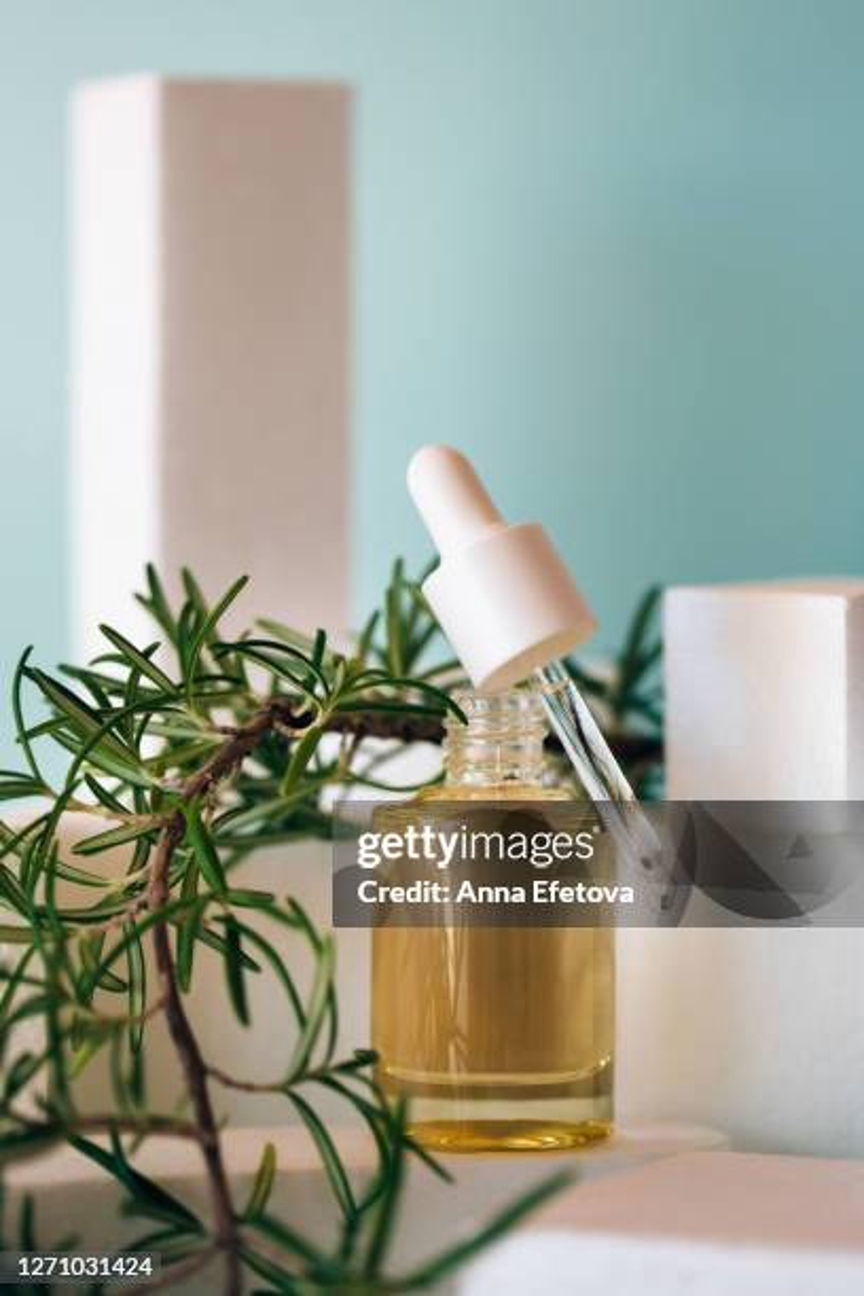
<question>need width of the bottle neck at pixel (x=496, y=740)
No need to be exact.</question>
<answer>2 cm.</answer>
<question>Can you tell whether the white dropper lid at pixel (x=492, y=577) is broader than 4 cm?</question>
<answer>No.</answer>
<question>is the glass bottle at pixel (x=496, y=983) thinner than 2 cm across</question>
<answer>No.</answer>
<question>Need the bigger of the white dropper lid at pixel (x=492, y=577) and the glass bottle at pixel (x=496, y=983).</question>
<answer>The glass bottle.</answer>
